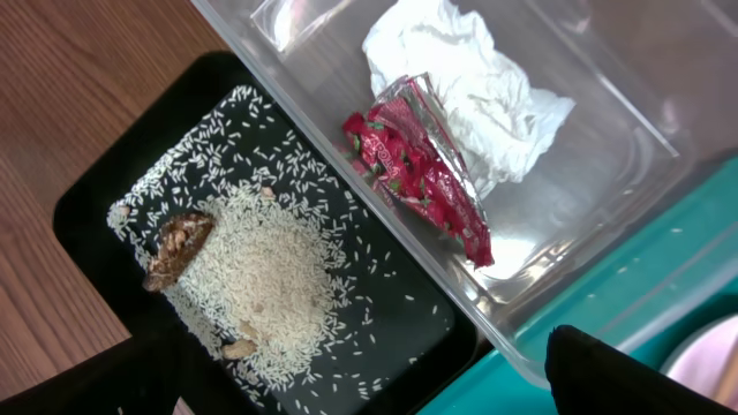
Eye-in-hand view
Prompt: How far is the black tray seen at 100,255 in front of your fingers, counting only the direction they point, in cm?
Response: 16.7 cm in the pointing direction.

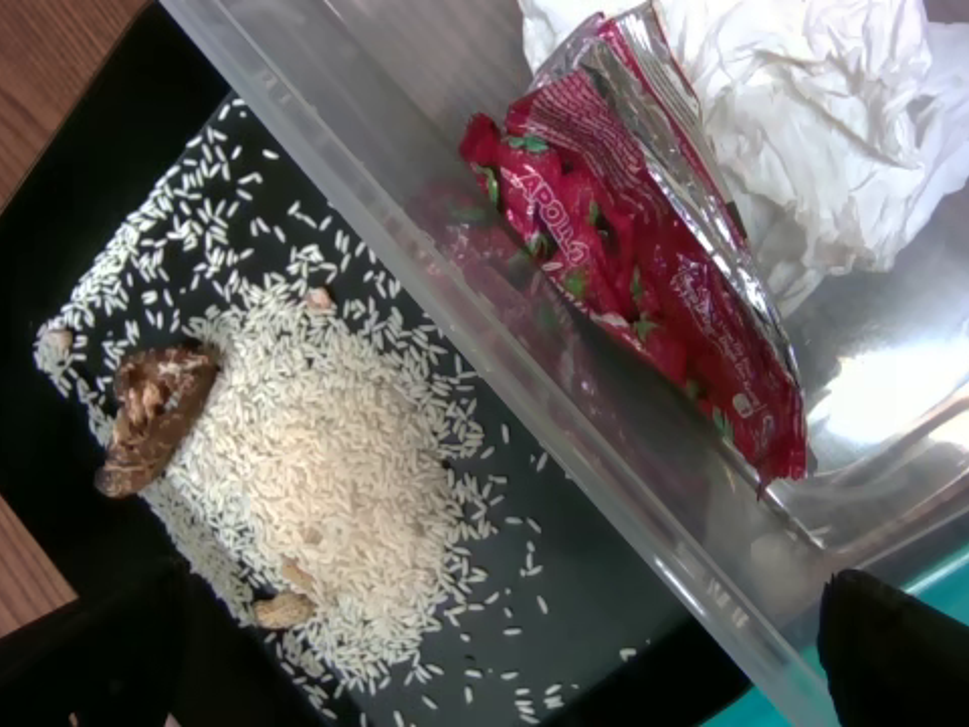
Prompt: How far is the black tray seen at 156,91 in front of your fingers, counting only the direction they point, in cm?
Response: 17.0 cm in the pointing direction.

